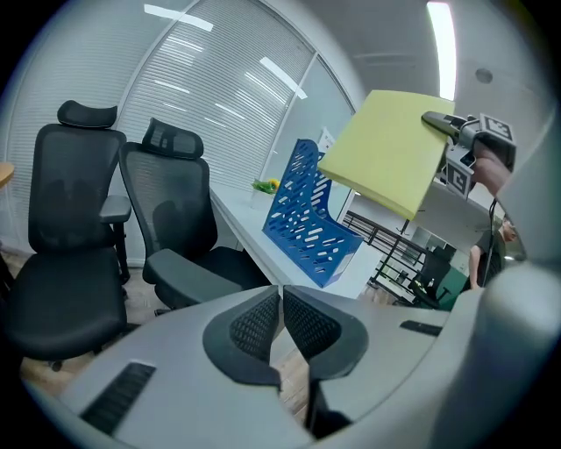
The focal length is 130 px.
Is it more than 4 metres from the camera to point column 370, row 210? no
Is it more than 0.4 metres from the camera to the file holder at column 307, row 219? no
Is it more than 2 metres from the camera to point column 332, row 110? no
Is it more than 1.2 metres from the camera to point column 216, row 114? no
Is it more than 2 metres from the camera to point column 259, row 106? no
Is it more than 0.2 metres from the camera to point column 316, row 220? yes
